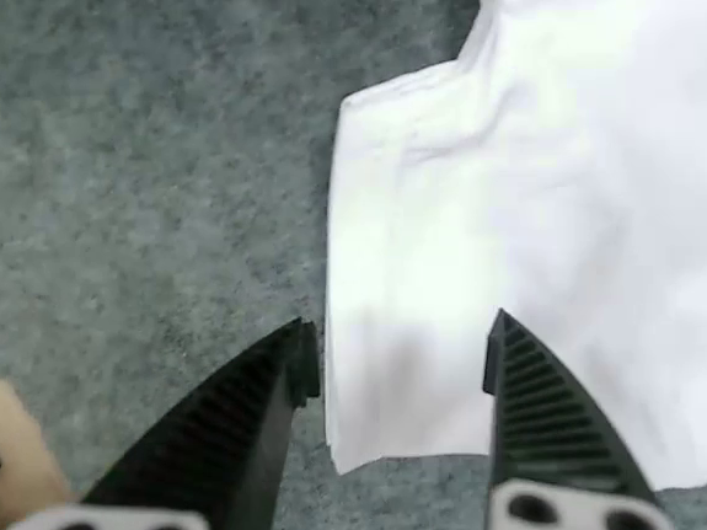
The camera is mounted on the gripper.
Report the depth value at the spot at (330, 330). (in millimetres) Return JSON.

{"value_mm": 160}

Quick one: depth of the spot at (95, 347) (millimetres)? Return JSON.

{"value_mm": 161}

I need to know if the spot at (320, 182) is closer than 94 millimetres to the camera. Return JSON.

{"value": false}

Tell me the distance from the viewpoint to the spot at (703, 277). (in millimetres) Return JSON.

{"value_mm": 161}

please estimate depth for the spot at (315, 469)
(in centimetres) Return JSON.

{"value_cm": 19}

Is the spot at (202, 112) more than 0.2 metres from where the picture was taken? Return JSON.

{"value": false}

